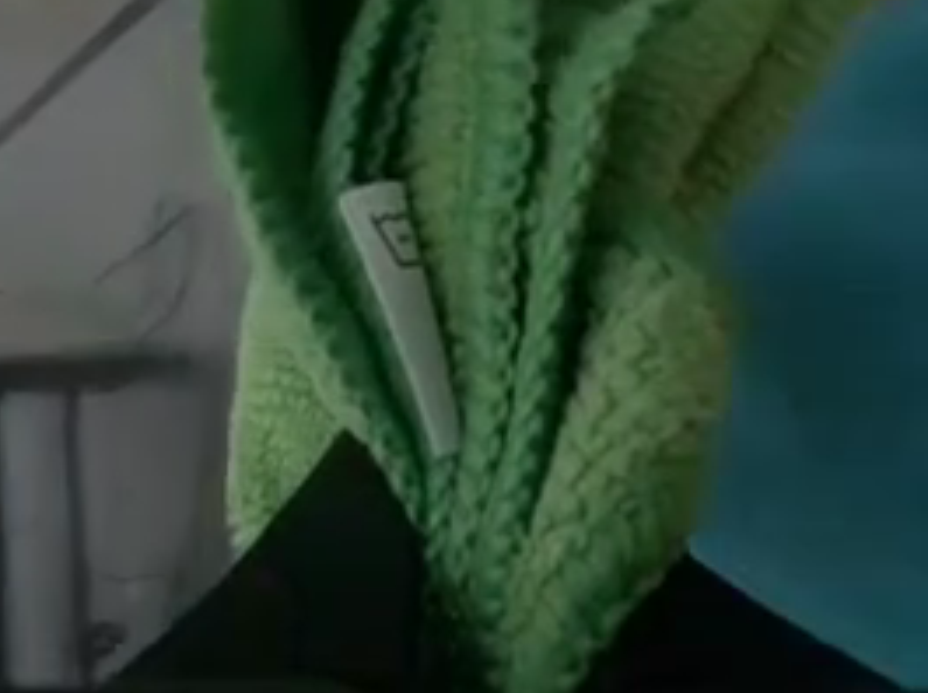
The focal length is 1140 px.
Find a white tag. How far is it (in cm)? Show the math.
Pixel: (376, 208)
Endpoints: (367, 187), (454, 446)
Apparent span = sqrt((454 - 367)^2 + (446 - 187)^2) = 273 px
True span: about 2.2 cm
Distance from the camera = focal length * true span / apparent span = 1140 * 2.2 / 273 = 9.2 cm
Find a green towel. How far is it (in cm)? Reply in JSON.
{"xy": [530, 54], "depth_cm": 8.8}
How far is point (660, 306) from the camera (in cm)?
7.8
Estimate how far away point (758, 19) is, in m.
0.096
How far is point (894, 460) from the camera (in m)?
0.143
